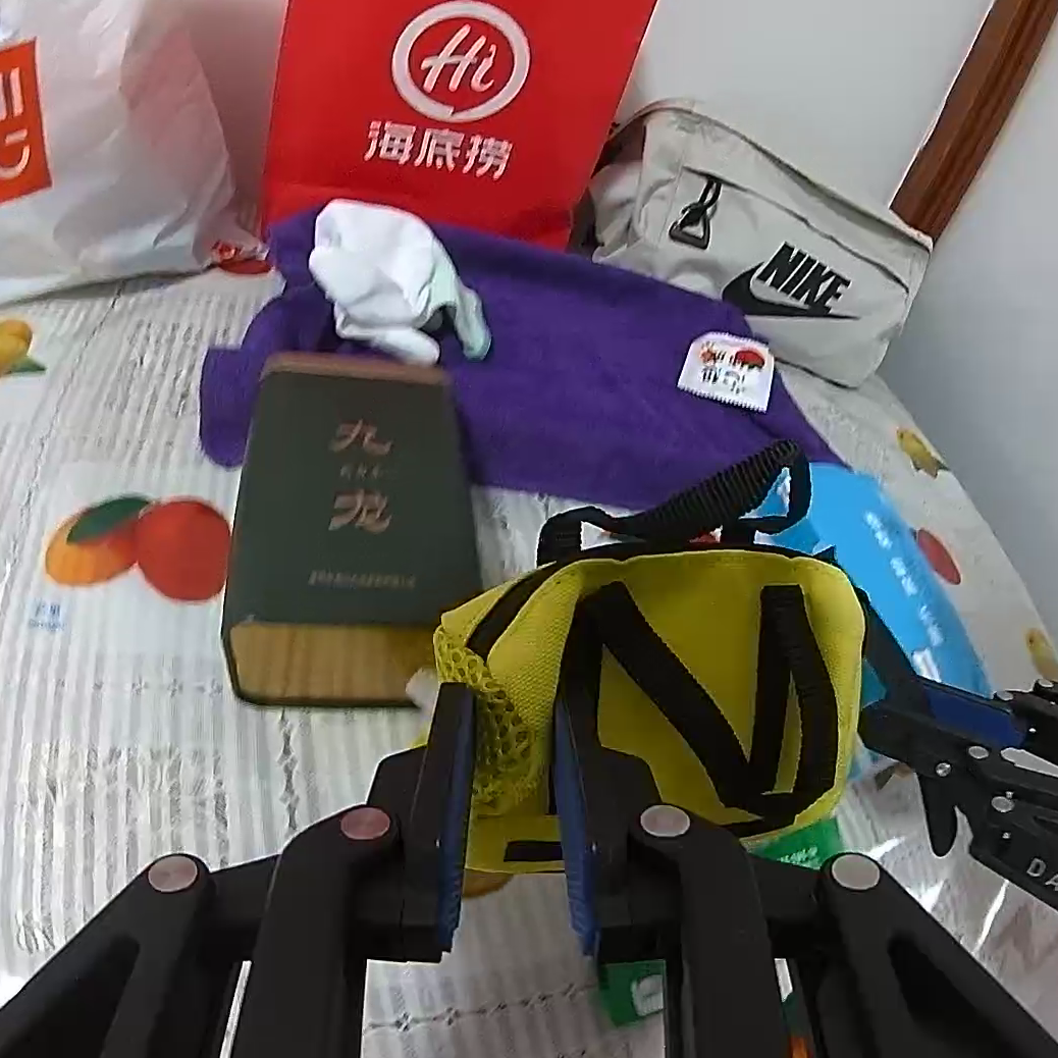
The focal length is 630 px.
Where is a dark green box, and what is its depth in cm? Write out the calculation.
Position in the image: (351, 537)
Opposite edges: (232, 524), (476, 545)
Span in the image = √((476 - 232)² + (545 - 524)²) = 245 px
Real span ≈ 7.7 cm
Depth = focal length · real span / span in the image = 630 · 7.7 / 245 = 19.8 cm
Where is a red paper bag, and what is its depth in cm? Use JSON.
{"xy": [459, 70], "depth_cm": 30.8}
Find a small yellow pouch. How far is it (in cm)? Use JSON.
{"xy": [682, 691], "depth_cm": 12.3}
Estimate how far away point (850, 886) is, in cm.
6.1
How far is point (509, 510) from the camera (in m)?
0.296
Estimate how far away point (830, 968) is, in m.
0.054
